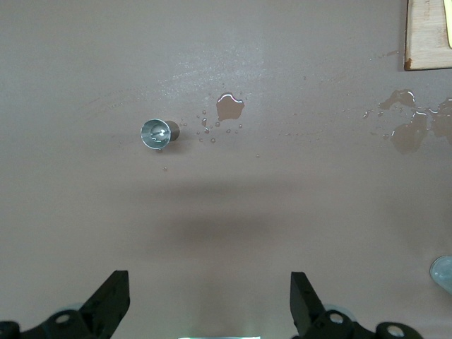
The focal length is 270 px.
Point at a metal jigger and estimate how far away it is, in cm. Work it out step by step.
Position in the image: (159, 132)
Edges: (151, 120), (167, 144)
Size in the image = √((167 − 151)² + (144 − 120)²) = 29 px
Actual size ≈ 4.5 cm
Depth = focal length × actual size ÷ size in the image = 270 × 4.5 ÷ 29 = 41.9 cm
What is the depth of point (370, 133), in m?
0.56
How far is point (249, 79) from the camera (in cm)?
53.2
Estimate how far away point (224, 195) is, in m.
0.58
